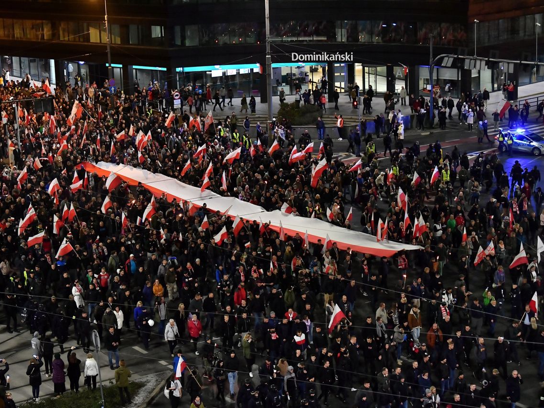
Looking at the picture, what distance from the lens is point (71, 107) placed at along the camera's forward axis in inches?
2189

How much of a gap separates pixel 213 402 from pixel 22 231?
1213cm

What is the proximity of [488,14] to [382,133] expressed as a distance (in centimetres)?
1576

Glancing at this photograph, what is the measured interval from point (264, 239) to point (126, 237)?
4645 millimetres

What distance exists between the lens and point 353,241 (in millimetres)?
32036

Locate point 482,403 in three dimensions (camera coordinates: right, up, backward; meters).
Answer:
(4.87, -4.62, -22.12)

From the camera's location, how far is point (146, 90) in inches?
2399

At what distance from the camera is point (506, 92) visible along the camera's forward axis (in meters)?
62.8

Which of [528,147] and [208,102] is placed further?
[208,102]

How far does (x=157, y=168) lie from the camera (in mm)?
41130

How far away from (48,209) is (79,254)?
5313mm

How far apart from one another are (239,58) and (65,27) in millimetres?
15737

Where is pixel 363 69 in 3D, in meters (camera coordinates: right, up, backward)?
(6.78, 9.98, -70.59)

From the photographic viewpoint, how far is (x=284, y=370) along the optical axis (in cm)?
2466

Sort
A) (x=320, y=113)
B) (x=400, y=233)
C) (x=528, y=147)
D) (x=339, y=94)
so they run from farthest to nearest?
(x=339, y=94)
(x=320, y=113)
(x=528, y=147)
(x=400, y=233)

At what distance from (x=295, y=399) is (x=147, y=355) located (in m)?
5.52

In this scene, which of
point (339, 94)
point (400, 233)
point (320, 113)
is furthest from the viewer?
point (339, 94)

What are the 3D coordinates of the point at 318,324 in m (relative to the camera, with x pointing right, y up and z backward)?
(1.32, -3.41, -27.11)

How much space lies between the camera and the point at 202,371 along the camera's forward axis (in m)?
26.6

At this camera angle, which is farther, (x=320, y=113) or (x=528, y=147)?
(x=320, y=113)

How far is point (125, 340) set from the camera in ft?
94.9

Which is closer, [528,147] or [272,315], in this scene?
[272,315]

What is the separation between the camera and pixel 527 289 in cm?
2791
